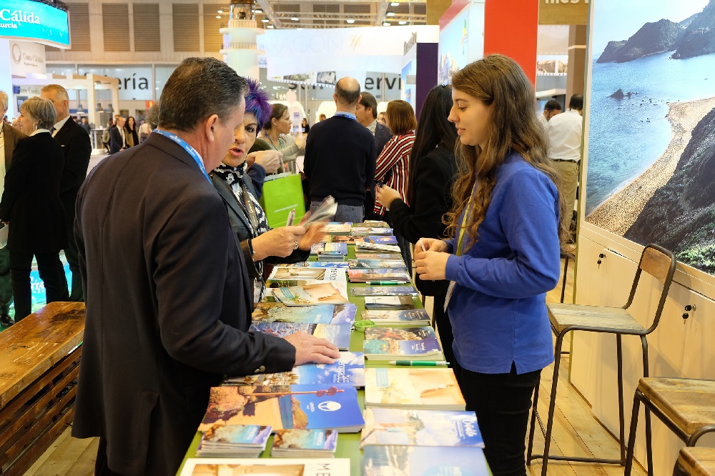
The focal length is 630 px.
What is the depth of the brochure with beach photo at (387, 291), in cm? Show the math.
Edge pixels: (349, 291), (416, 290)
Actual size ~ 23.8 cm
Size in pixels = sqrt((416 - 349)**2 + (291 - 290)**2) = 67 px
Depth = focal length * actual size / size in pixels = 630 * 23.8 / 67 = 223.8 cm
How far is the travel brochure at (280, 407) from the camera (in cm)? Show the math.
Edge pixels: (206, 408), (360, 408)
Actual size ~ 32.1 cm
Size in pixels = 360 - 206 = 154 px
Depth = focal length * actual size / size in pixels = 630 * 32.1 / 154 = 131.3 cm
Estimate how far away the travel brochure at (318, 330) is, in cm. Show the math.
Edge pixels: (250, 328), (351, 331)
Actual size ~ 28.6 cm
Size in pixels = sqrt((351 - 250)**2 + (331 - 328)**2) = 101 px
Depth = focal length * actual size / size in pixels = 630 * 28.6 / 101 = 178.4 cm
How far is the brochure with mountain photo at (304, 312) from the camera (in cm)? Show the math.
Edge pixels: (252, 313), (355, 313)
Actual size ~ 32.1 cm
Size in pixels = 355 - 252 = 103 px
Depth = focal length * actual size / size in pixels = 630 * 32.1 / 103 = 196.3 cm
